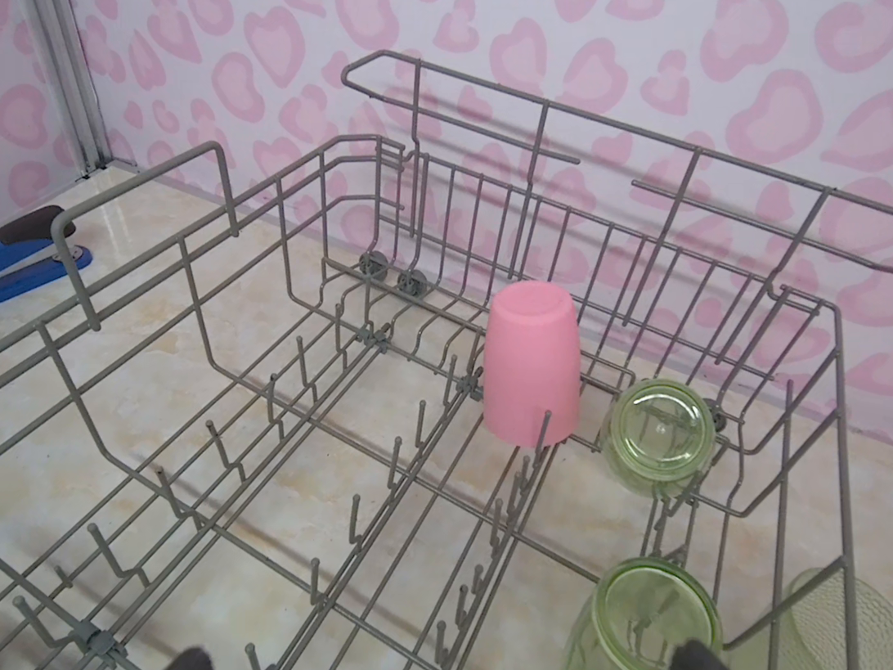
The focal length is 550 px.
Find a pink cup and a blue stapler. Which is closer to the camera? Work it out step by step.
Pink cup: pixel (531, 329), depth ~ 38.2 cm
Blue stapler: pixel (13, 261), depth ~ 54.4 cm
Depths: 38.2 < 54.4
Closer: pink cup
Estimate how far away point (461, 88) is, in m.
0.56
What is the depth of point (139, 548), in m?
0.40
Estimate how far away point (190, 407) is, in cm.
49.2
